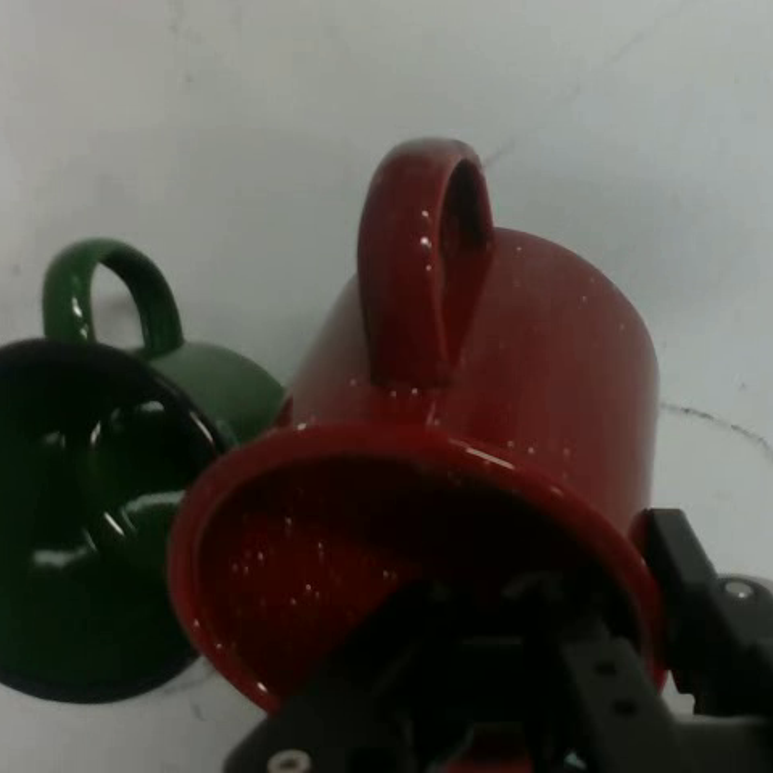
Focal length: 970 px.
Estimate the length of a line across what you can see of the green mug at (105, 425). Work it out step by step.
Actual span ≈ 12.3 cm
Endpoints: (19, 689), (157, 270)
Apparent span = √((157 - 19)² + (689 - 270)²) = 441 px
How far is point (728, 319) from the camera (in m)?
0.295
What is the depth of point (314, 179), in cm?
30.5
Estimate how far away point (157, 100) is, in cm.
30.8
